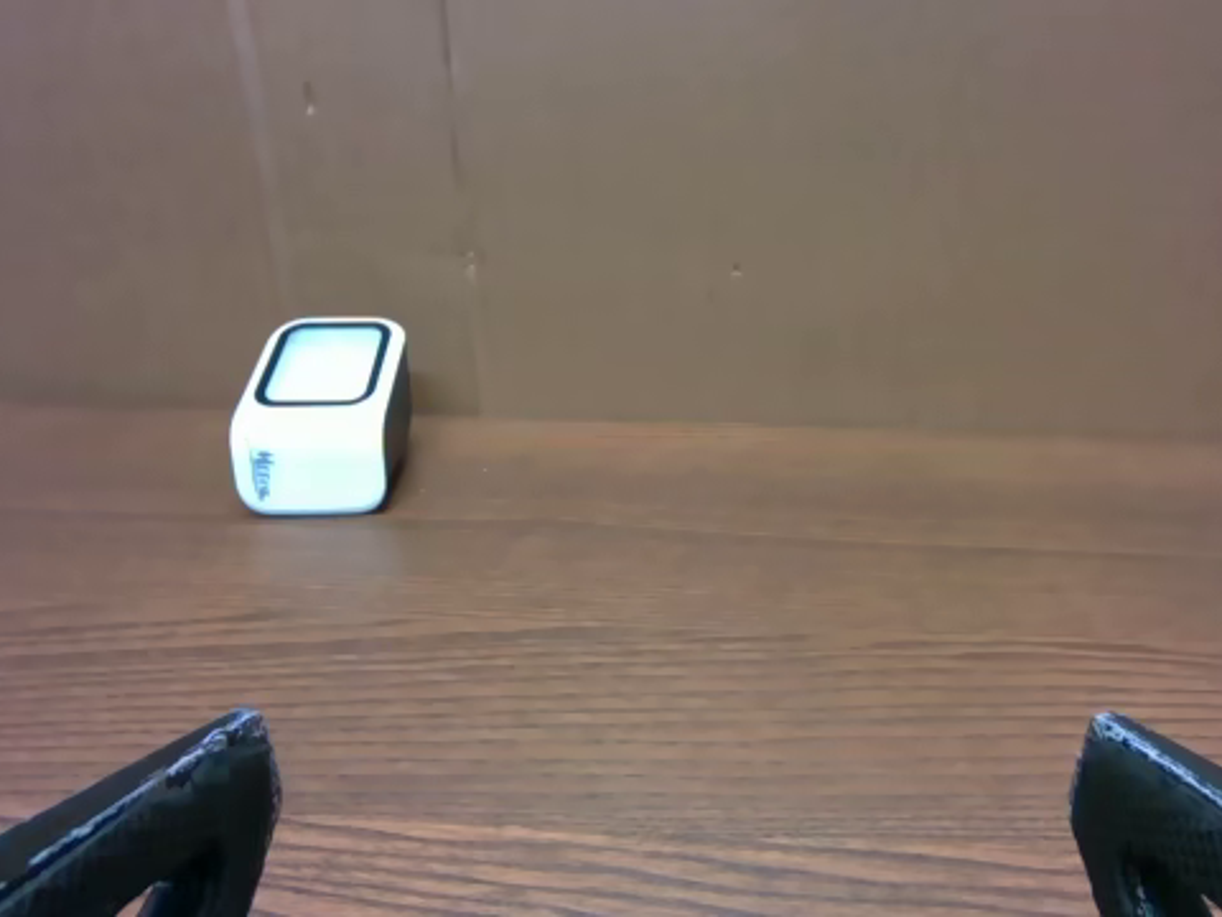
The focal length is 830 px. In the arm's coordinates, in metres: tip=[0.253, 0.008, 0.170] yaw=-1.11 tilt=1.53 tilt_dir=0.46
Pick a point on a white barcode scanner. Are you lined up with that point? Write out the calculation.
White barcode scanner: pixel (324, 408)
Spot straight below the gripper: below the image
Offset right in the image ~ -0.205 m
Offset up in the image ~ 0.380 m
Image right, in the arm's axes = (cos(yaw), sin(yaw)) = (cos(-1.11), sin(-1.11)) = (0.445, -0.896)
Image up, in the arm's axes = (-sin(yaw), cos(yaw)) = (0.896, 0.445)
Move = offset right * image right + offset up * image up = -0.205 * (0.445, -0.896) + 0.380 * (0.896, 0.445) = (0.249, 0.353) m
New position = tip + move = (0.253, 0.008) + (0.249, 0.353) = (0.502, 0.361) m
Length of the move = sqrt(0.249**2 + 0.353**2) = 0.432 m
Lined up (within 0.02 m)? 0.432 >= 0.02, so no
